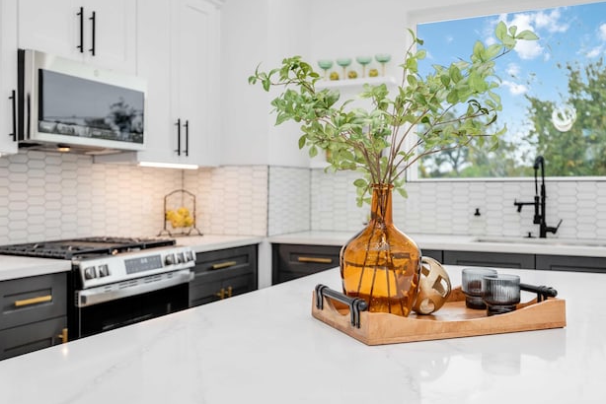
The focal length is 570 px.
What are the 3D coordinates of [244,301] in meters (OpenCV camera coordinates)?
(-0.17, 0.29, 1.67)

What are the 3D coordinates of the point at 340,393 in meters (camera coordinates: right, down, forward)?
(0.06, 0.31, 0.92)

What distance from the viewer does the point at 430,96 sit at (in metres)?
1.29

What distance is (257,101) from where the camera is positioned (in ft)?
13.4

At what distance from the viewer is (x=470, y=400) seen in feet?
2.92

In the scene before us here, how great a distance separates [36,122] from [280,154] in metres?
1.87

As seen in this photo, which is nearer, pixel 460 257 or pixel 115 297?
pixel 115 297

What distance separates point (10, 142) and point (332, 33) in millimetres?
2712

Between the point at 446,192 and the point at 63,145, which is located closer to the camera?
the point at 63,145

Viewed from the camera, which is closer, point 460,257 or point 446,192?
point 460,257

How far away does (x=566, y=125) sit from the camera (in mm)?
3961

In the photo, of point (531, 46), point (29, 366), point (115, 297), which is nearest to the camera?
point (29, 366)

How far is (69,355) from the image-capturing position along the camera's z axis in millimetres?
1121

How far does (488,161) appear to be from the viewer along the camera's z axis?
4.18 m

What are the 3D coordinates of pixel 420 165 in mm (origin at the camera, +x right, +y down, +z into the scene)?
(915, -287, 4424)

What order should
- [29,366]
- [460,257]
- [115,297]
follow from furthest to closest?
[460,257] > [115,297] > [29,366]

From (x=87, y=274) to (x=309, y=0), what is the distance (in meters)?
3.05

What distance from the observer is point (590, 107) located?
3.91m

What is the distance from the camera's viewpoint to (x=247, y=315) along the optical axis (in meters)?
1.48

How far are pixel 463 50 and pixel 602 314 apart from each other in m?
3.25

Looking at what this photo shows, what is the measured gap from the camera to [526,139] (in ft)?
13.3

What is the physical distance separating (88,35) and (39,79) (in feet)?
1.60

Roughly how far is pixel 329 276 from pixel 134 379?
119cm
